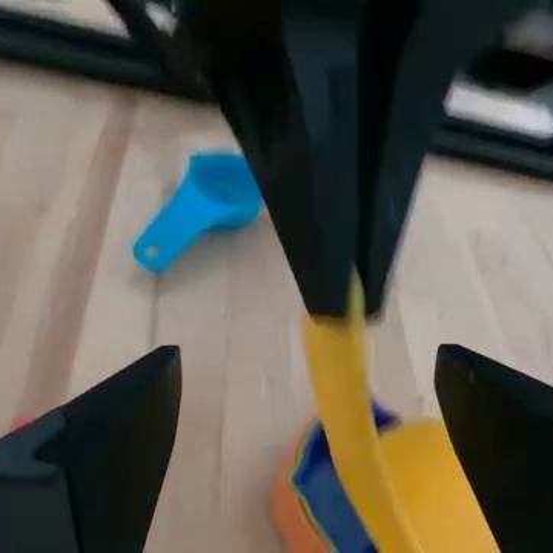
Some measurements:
### If the picture loses rows of pixels from its top, does the blue cup located at column 217, row 201 outlast the yellow handle located at column 334, row 335?
No

### Suppose wrapping paper unrolled sideways across the frame reached the blue cup located at column 217, row 201 first and the yellow handle located at column 334, row 335 second. Which edge, right or left, did it start at?
Left

### A guess about which side of the yellow handle located at column 334, row 335 the blue cup located at column 217, row 201 is on turned out correct. Which side was guessed, left or right?
Left

